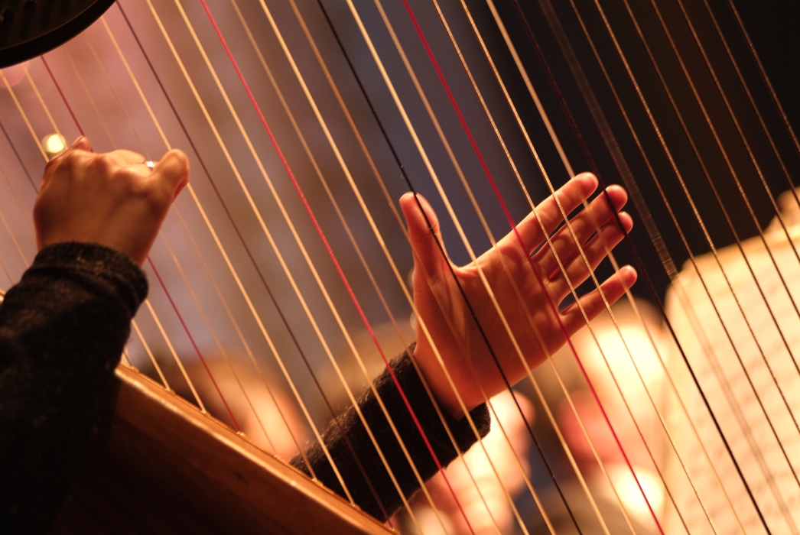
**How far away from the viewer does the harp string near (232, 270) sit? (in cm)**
Approx. 61.3 centimeters

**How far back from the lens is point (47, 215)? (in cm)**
Approx. 54.0 centimeters

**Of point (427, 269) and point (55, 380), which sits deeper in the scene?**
Point (427, 269)

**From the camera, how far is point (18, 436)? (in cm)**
Approx. 46.2 centimeters

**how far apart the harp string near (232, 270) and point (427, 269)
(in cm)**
Approx. 14.6 centimeters

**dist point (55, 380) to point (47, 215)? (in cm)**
Approx. 10.6 centimeters

